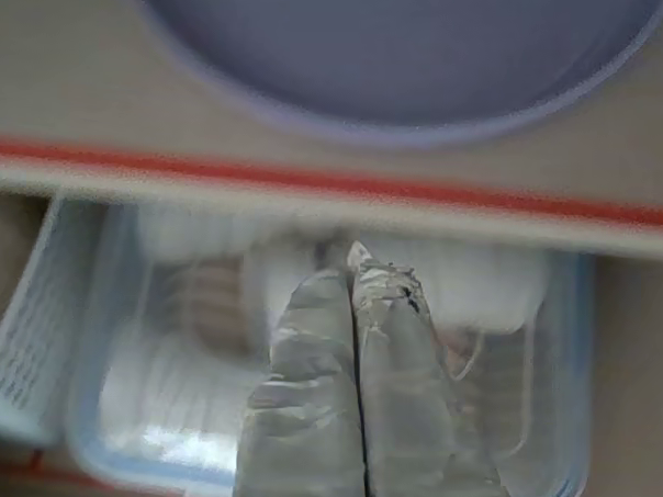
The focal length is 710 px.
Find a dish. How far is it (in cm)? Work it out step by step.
Location: (400, 24)
Endpoints: (169, 32), (650, 32)
Span in pixels = 650 - 169 = 481 px
Physical span ≈ 16.3 cm
Distance = focal length × physical span / span in pixels = 710 × 16.3 / 481 = 24.1 cm
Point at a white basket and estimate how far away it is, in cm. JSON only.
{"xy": [25, 362], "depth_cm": 50.5}
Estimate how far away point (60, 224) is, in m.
0.503
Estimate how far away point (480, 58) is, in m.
0.254
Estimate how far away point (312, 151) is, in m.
0.246
